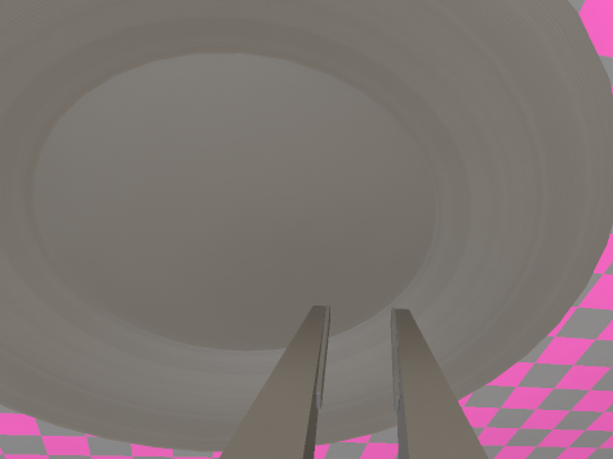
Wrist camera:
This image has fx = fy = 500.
Query: Determine the left-right offset of the plate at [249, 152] from the fingertips.
1. 2.7 centimetres right
2. 2.7 centimetres left
Result: 2. 2.7 centimetres left
Query: Find: distance between gripper tips and the surface at [563, 424].
1. 14.6 centimetres
2. 22.5 centimetres
Result: 1. 14.6 centimetres
Query: how far ahead along the gripper direction is the surface at [563, 330]
1. 3.0 centimetres
2. 6.4 centimetres
Result: 1. 3.0 centimetres
Query: What is the depth value of the plate?
1. 53.6 centimetres
2. 32.2 centimetres
3. 11.6 centimetres
4. 19.3 centimetres
Result: 3. 11.6 centimetres
